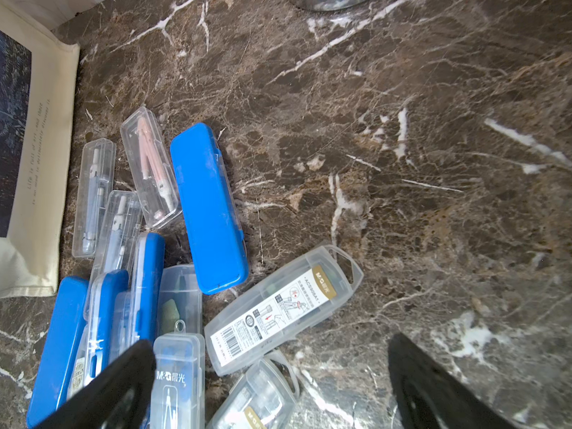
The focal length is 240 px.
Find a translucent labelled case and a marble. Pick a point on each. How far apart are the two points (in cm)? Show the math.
Translucent labelled case: pixel (95, 179), depth ≈ 30.2 cm
Marble: pixel (412, 126), depth ≈ 18.9 cm
Offset in the image plane ≈ 33.2 cm
Depth offset = 30.2 − 18.9 = 11.3 cm
Distance = √(offset in the image plane² + depth offset²) = √(33.2² + 11.3²) = 35.1 cm
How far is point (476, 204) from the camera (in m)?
0.17
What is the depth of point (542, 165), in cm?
15.7
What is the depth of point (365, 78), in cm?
20.9
